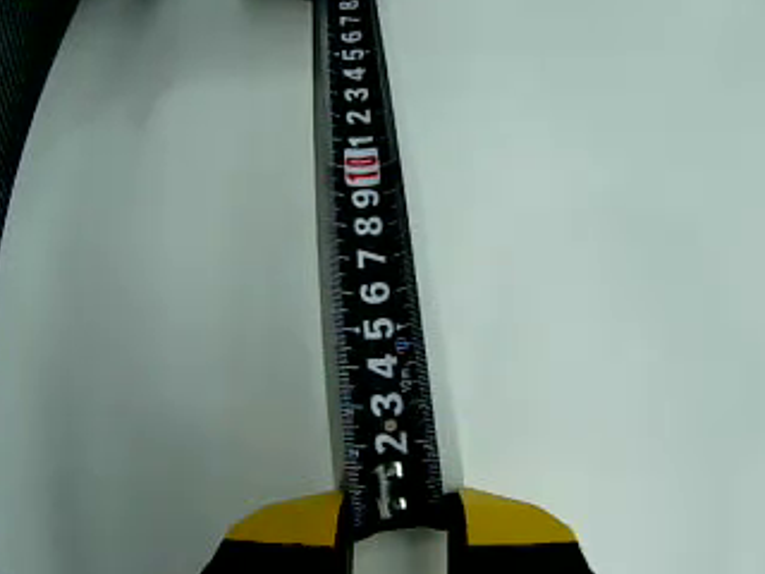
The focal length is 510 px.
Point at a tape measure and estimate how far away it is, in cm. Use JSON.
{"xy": [378, 364], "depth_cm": 12.1}
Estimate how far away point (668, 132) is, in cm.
16.7
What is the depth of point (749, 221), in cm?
15.4
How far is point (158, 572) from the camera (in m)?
0.12
